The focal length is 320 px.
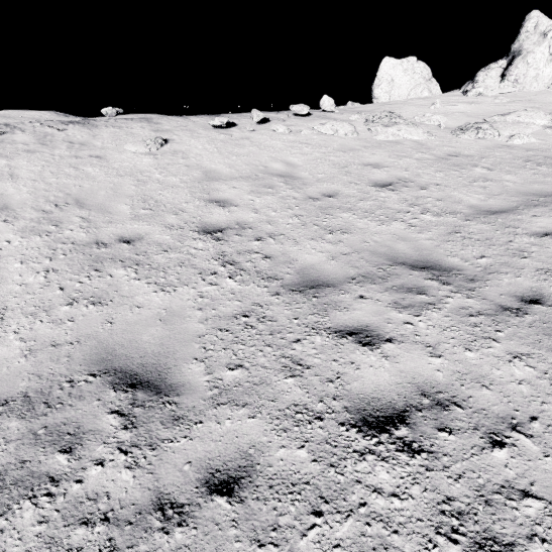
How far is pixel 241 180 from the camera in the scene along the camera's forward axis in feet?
24.6

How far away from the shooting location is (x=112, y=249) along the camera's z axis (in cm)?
507

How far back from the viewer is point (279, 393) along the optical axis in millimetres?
3013

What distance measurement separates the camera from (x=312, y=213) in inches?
251

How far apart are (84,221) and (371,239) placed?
5.03 metres

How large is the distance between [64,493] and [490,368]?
148 inches

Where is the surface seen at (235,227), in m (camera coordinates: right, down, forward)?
(-0.73, -0.86, 5.86)

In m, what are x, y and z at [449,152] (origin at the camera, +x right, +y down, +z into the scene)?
(4.67, -3.30, 8.75)

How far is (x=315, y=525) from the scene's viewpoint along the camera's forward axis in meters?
2.08

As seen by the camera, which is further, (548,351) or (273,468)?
(548,351)

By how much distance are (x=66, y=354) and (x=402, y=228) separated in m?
5.55

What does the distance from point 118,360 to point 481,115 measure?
1338 cm

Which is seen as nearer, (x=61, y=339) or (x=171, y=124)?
(x=61, y=339)

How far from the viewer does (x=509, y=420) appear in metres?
2.65

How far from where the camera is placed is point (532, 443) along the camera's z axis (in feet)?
8.12

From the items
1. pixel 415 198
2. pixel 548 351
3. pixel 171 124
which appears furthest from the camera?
pixel 171 124

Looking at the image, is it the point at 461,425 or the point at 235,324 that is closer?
the point at 461,425

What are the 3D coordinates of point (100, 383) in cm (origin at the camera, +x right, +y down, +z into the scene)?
(-170, 105, 312)

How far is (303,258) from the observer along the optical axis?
517cm

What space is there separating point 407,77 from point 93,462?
20924mm

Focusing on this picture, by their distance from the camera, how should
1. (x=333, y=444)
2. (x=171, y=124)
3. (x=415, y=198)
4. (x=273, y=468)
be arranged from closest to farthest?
(x=273, y=468)
(x=333, y=444)
(x=415, y=198)
(x=171, y=124)

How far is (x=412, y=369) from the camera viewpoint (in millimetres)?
3158

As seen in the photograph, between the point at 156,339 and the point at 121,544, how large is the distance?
6.46ft
